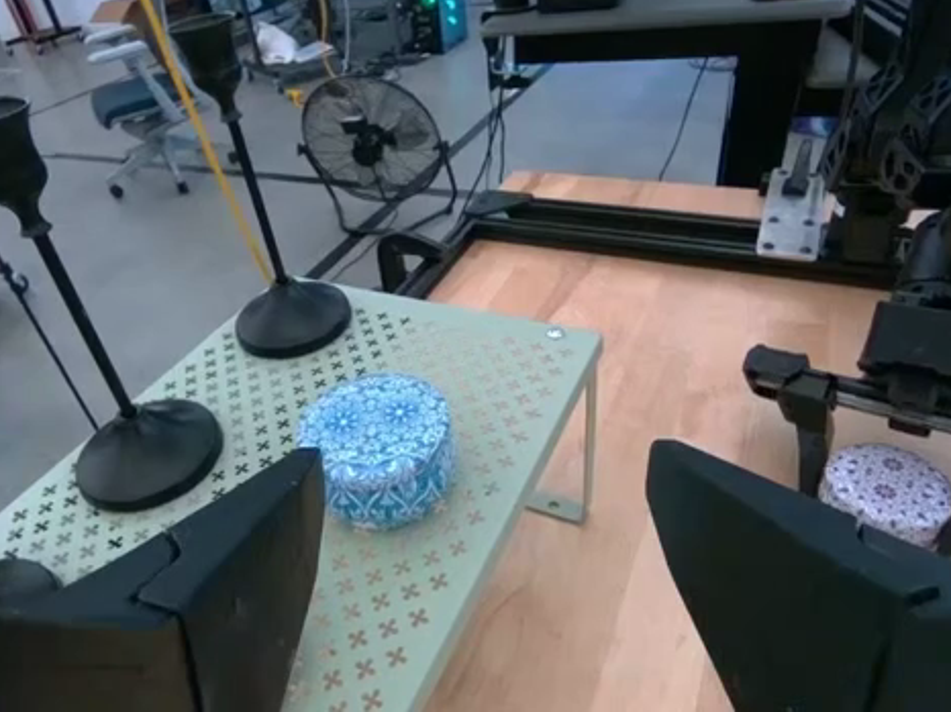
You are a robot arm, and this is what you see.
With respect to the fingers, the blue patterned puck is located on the left.
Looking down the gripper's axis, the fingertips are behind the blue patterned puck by 12.7 cm.
